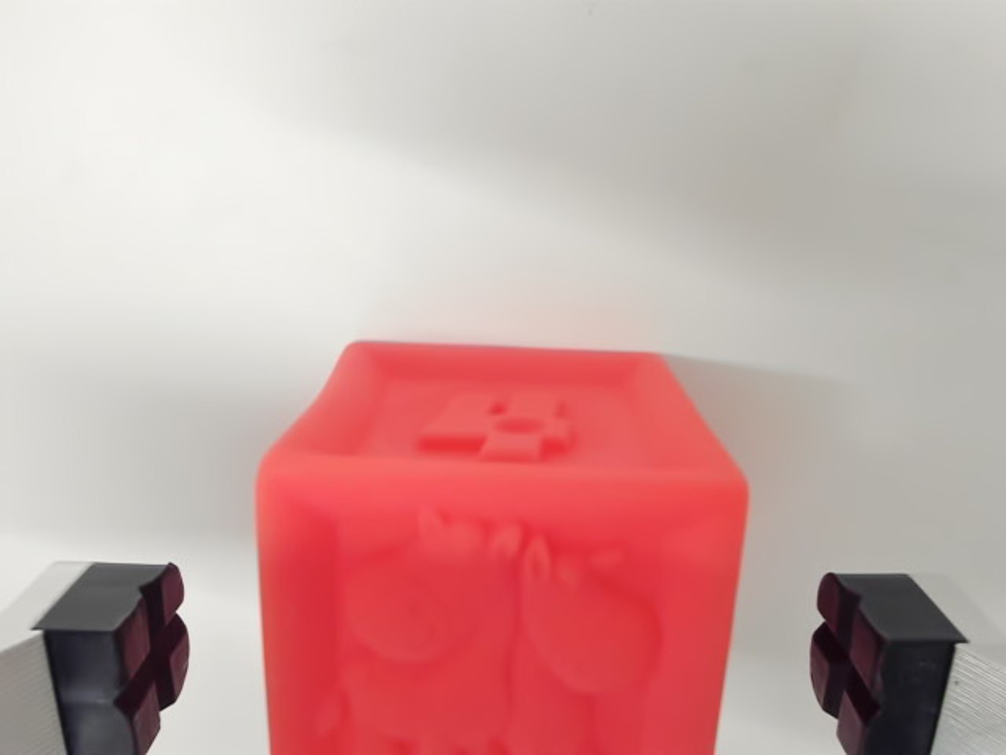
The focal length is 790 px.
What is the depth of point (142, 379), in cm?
13.8
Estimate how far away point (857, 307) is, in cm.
13.3
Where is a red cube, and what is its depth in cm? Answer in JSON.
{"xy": [500, 530], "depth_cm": 9.0}
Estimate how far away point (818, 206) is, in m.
0.13
